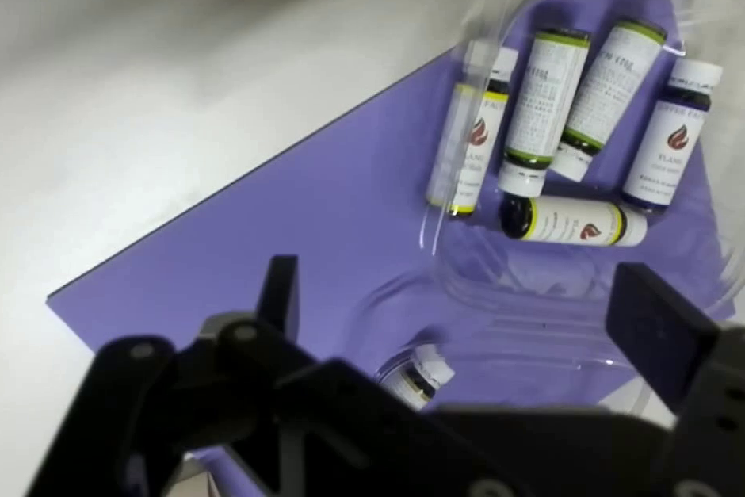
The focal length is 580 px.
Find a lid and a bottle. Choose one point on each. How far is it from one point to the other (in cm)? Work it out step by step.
Lid: pixel (696, 75), depth ≈ 29.4 cm
Bottle: pixel (674, 123), depth ≈ 29.9 cm
Gap across the image ≈ 2.5 cm
Depth gap = 29.9 - 29.4 = 0.5 cm
Straight-line distance = √(gap across the image² + depth gap²) = √(2.5² + 0.5²) = 2.5 cm
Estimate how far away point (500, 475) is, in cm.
7.3
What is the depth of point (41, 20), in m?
0.22
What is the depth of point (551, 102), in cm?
27.0
